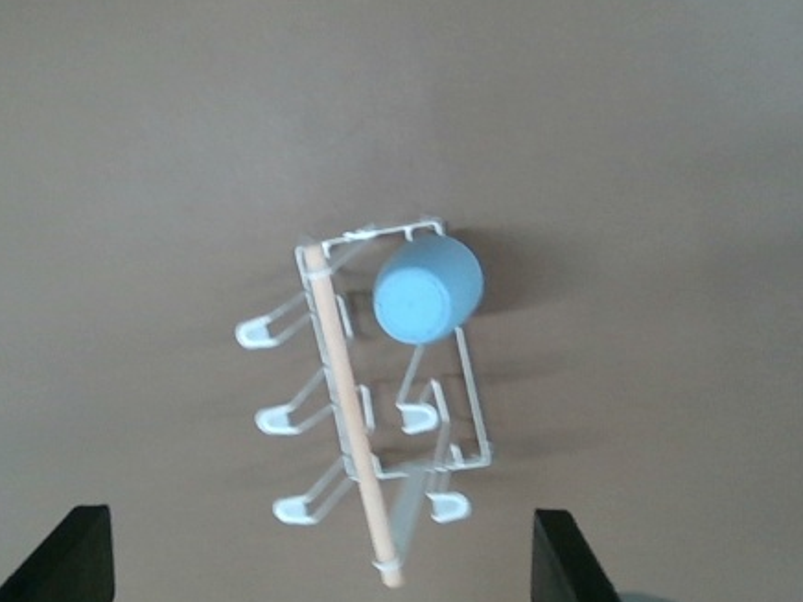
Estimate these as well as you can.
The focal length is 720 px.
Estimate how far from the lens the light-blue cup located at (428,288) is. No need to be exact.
48 cm
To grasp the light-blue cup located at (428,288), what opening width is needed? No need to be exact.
7 cm
